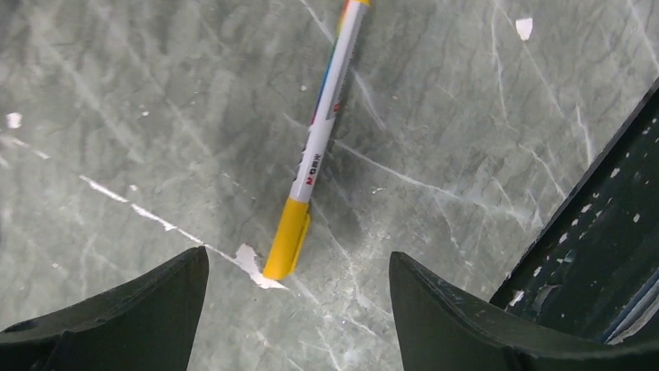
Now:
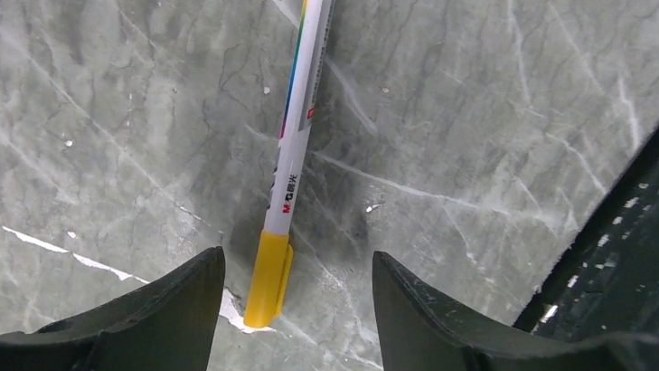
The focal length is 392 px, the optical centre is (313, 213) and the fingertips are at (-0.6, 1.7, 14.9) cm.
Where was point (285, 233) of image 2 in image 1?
[306, 202]
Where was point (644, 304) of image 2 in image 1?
[597, 298]
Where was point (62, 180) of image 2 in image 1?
[134, 142]
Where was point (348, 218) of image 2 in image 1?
[357, 197]
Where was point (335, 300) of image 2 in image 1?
[339, 267]
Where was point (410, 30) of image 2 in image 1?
[417, 53]
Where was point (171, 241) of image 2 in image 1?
[212, 201]
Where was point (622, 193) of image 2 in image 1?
[579, 200]
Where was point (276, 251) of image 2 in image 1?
[296, 217]
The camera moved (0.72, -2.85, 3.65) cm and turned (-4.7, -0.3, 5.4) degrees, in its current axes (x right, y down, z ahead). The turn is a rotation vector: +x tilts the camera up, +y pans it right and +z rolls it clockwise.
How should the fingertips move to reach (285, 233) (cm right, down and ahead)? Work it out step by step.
Same point in image 1: (306, 202)
Lens distortion: small
With the camera's turn undone = (306, 202) rotated by (4.7, 0.3, -5.4) degrees = (305, 170)
Shift in y = 170 - 233 = -63 px
Pixels from centre = 170 - 213 = -43 px
Depth = (focal length * move down - pixels from centre * move ahead) / shift = (392 * (-2.85) - (-43) * 3.65) / (-63) = (-1117.2 - (-156.95)) / (-63) = -960.25 / (-63) = 15.2 cm
Right of the camera = (x - centre x) * depth / focal length = (285 - 313) * 15.2 / 392 = -1.1 cm
Down from the camera = (y - centre y) * depth / focal length = (233 - 213) * 15.2 / 392 = 0.8 cm
Offset = (right, down, depth) - fingertips = (-1.1, 0.8, 15.2) - (-0.6, 1.7, 14.9) = (-0.5, -0.9, 0.3) cm
If I closed now, would that point be between the fingertips? maybe
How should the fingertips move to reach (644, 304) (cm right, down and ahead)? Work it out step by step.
Same point in image 1: (597, 298)
Lens distortion: small
With the camera's turn undone = (597, 298) rotated by (4.7, 0.3, -5.4) degrees = (602, 238)
Shift in y = 238 - 304 = -66 px
Pixels from centre = 238 - 213 = 25 px
Depth = (focal length * move down - pixels from centre * move ahead) / shift = (392 * (-2.85) - 25 * 3.65) / (-66) = (-1117.2 - 91.25) / (-66) = -1208.45 / (-66) = 18.3 cm
Right of the camera ≈ 15.7 cm
Down from the camera ≈ 4.3 cm
Offset = (right, down, depth) - fingertips = (15.7, 4.3, 18.3) - (-0.6, 1.7, 14.9) = (16.3, 2.6, 3.4) cm
If I closed now, would that point be between the fingertips? no
